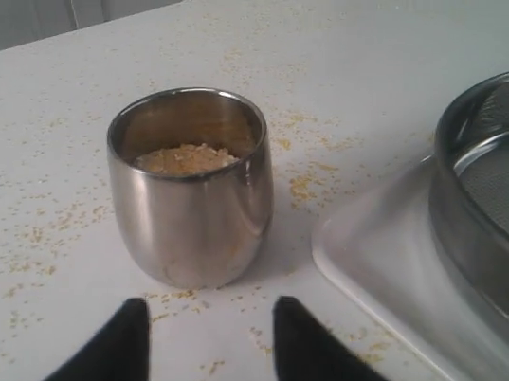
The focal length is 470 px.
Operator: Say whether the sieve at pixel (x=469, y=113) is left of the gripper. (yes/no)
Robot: no
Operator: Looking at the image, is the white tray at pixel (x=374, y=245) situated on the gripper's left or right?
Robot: The white tray at pixel (x=374, y=245)? right.
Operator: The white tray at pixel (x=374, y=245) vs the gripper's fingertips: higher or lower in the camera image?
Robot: In the camera image, the white tray at pixel (x=374, y=245) appears higher than the gripper's fingertips.
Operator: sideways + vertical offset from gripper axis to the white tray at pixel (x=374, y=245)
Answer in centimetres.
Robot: Move 8.4 centimetres right and 3.0 centimetres down.
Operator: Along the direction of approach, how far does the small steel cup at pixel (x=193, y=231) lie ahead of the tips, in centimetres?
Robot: 7.3 centimetres forward.
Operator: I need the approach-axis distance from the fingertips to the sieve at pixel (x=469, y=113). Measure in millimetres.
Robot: 153 millimetres in the pointing direction.
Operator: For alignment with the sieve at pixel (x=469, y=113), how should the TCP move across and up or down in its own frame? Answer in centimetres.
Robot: You'd move 14.0 centimetres right and 3.0 centimetres up.
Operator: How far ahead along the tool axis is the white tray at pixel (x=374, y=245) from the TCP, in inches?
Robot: About 4.5 inches.
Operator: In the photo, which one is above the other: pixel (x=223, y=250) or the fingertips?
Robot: Pixel (x=223, y=250) appears above the fingertips in the photo.
